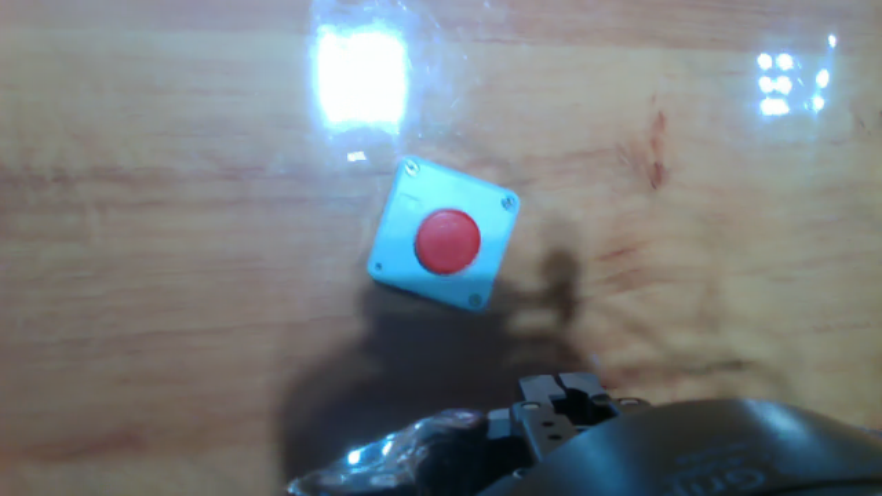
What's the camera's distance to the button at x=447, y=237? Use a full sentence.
The range from the camera to the button at x=447, y=237 is 33.1 cm.
